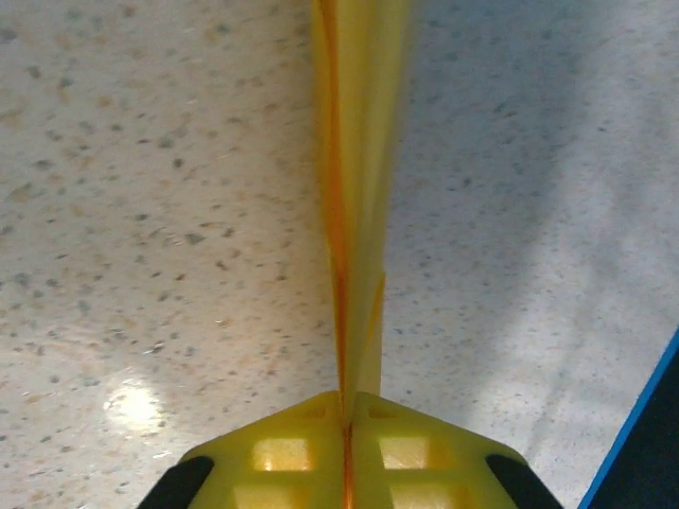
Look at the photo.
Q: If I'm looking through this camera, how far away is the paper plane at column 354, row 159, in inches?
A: 5.3 in
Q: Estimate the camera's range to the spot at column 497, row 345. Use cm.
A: 22.9 cm
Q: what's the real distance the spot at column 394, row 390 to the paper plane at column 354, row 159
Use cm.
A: 11.0 cm
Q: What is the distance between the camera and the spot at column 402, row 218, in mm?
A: 158 mm
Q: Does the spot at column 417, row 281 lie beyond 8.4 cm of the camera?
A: Yes
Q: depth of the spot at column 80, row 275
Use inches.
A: 4.1 in
